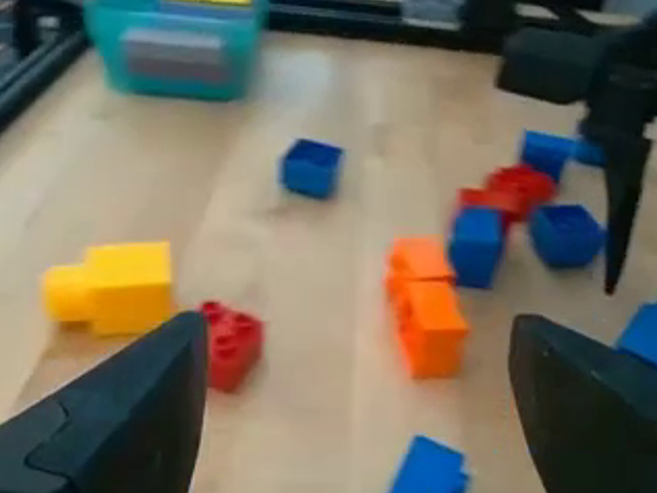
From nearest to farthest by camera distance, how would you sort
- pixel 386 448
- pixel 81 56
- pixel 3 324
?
pixel 386 448 → pixel 3 324 → pixel 81 56

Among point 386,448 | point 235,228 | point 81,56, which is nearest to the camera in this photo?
point 386,448

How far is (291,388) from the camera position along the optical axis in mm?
300

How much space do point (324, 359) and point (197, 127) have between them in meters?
0.240

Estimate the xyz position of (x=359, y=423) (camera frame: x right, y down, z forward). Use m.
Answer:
(0.013, 0.075, 0.288)

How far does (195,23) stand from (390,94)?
0.563 ft

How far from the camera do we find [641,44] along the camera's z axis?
0.284m

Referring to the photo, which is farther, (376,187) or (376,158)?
(376,158)

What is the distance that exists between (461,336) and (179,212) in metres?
0.189

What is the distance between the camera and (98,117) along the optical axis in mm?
484

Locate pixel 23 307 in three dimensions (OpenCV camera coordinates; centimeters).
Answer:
(-14.9, 3.0, 32.2)

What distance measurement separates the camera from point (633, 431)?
76 millimetres

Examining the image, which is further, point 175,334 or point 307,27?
point 307,27

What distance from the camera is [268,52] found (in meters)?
0.614

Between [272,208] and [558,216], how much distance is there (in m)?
0.169

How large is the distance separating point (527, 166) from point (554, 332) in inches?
14.24

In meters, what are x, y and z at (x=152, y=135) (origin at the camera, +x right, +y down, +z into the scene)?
(-0.125, -0.079, 0.469)

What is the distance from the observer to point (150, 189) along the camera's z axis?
0.415 meters

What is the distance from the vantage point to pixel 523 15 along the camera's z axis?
2.197 feet

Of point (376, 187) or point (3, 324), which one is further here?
point (376, 187)

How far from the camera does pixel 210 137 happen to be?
0.475m

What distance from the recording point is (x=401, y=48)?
65.4cm

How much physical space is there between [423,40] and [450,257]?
1.189ft
